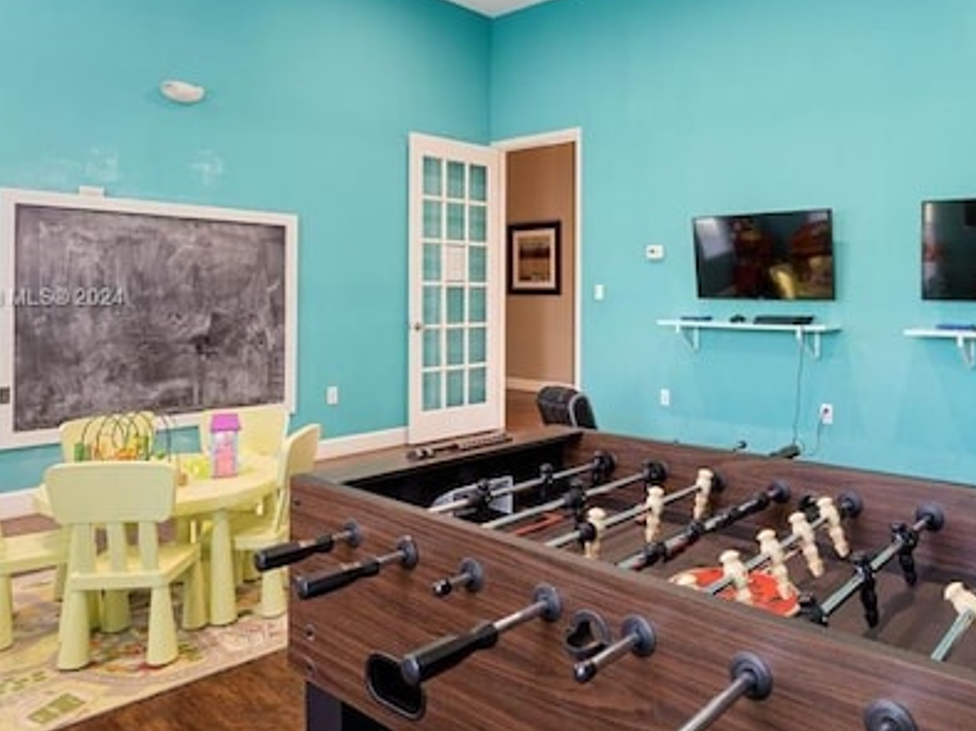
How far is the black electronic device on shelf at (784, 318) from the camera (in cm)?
462.9
